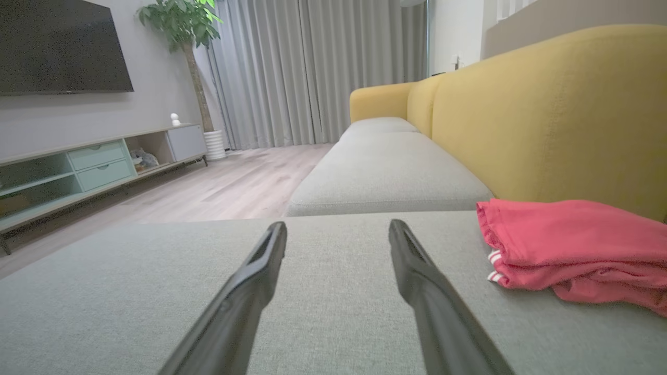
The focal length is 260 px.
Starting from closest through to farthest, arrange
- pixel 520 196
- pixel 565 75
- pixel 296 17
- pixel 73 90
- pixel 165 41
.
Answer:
pixel 565 75 < pixel 520 196 < pixel 73 90 < pixel 165 41 < pixel 296 17

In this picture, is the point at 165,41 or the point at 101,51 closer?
the point at 101,51

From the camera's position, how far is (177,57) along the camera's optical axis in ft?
9.722

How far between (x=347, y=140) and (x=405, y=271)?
140.7 cm

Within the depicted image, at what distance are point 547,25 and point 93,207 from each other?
2.947m

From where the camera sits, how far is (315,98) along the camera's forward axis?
11.445 feet

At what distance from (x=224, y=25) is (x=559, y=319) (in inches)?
169.38

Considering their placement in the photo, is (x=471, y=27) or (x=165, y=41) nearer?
(x=471, y=27)

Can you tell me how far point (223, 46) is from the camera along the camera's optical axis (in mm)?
3405

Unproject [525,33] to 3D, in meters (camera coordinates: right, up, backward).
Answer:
(0.803, 0.734, -1.035)

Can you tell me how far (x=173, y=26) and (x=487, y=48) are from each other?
296.8 centimetres

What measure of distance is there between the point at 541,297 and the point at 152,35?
371.7 cm

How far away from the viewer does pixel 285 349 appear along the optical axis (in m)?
0.222

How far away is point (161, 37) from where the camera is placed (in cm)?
273.8

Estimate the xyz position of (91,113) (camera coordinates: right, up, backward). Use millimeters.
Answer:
(-1984, 774, -2019)

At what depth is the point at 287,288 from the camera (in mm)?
290

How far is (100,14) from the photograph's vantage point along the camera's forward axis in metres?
1.997

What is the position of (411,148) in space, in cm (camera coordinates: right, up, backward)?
(31.5, 24.5, -104.4)

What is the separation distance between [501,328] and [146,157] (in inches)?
116.62

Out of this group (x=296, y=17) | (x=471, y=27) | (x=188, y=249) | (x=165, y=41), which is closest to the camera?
(x=188, y=249)

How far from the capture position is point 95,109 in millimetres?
2043

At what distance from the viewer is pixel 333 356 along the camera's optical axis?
213 millimetres
